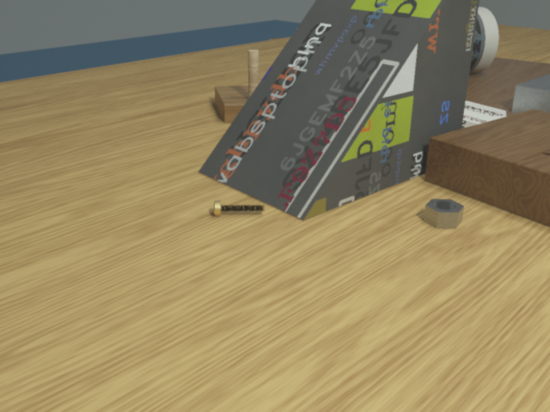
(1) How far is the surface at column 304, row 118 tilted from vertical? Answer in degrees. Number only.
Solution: 46
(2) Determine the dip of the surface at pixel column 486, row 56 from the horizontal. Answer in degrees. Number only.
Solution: 71
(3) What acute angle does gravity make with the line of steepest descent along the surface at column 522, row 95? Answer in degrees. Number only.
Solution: 0
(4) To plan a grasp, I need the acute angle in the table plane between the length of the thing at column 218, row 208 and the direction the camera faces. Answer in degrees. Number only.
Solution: 87
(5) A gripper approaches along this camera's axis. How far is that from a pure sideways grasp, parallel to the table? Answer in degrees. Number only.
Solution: 24
